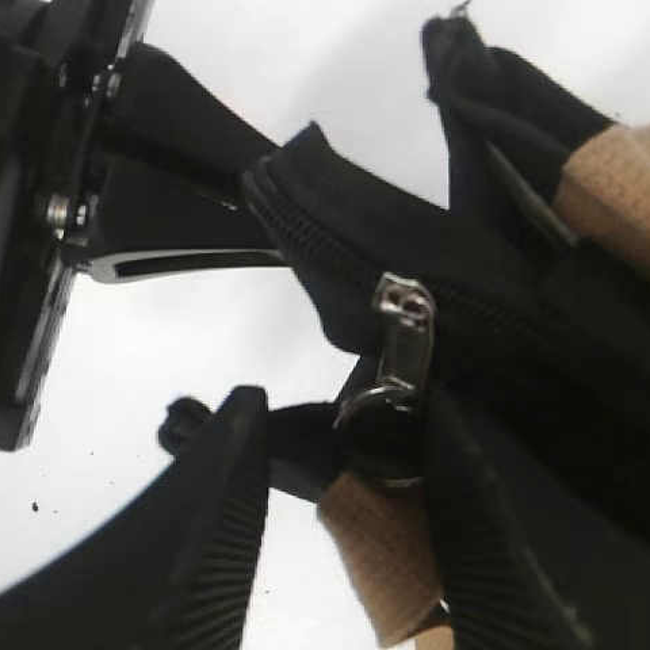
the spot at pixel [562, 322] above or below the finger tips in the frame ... above
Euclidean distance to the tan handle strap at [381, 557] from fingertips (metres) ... 0.021
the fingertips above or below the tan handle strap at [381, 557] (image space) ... above
